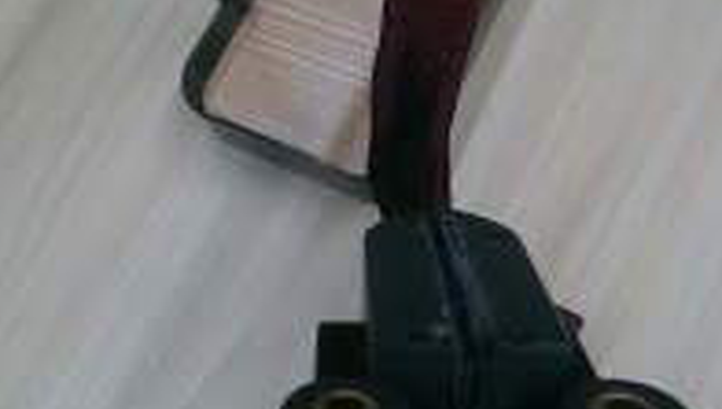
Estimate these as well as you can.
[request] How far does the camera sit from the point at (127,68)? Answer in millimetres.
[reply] approx. 354 millimetres
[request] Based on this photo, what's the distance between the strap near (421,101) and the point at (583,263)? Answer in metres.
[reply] approx. 0.190 metres
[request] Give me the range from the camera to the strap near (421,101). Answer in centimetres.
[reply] approx. 13.5 centimetres
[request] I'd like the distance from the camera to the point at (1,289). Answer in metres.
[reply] approx. 0.328 metres
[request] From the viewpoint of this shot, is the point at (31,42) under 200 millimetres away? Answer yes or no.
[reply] no
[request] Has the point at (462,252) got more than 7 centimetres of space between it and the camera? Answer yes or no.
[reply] yes
